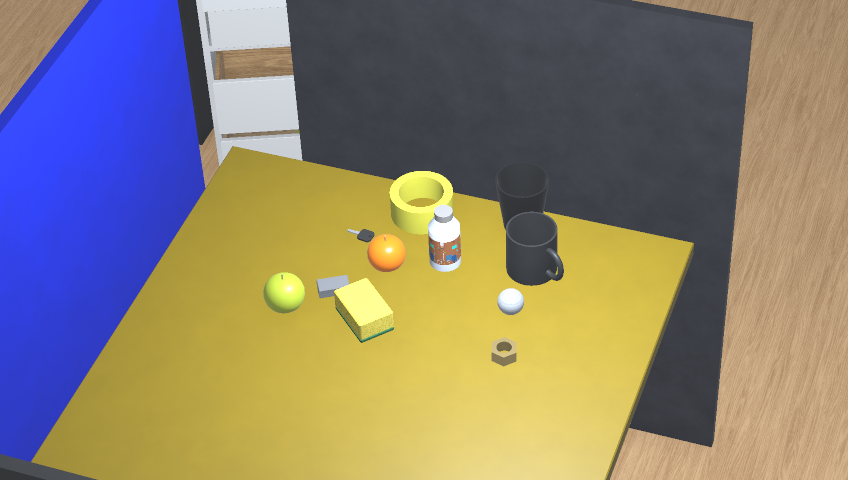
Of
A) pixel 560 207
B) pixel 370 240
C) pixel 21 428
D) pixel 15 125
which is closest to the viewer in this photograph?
pixel 15 125

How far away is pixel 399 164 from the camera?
12.713ft

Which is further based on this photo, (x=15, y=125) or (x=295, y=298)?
(x=295, y=298)

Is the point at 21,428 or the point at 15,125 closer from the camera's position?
the point at 15,125

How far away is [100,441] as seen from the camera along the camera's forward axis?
3.07 m

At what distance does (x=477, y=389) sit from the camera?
3.12m

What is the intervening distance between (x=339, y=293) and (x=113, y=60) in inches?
20.24

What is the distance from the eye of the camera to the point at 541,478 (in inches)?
117.56

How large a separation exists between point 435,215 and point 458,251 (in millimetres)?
83

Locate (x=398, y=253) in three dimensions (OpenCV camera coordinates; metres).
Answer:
(-0.041, 0.022, 3.282)

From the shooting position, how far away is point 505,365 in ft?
10.34

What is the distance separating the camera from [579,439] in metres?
3.04

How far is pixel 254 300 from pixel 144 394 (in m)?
0.26

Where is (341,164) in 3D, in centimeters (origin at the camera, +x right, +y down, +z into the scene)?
(-16.0, -14.7, 392.9)

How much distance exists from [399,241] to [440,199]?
0.399ft

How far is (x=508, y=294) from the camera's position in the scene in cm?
320.8

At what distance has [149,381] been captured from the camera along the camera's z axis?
315.7 centimetres
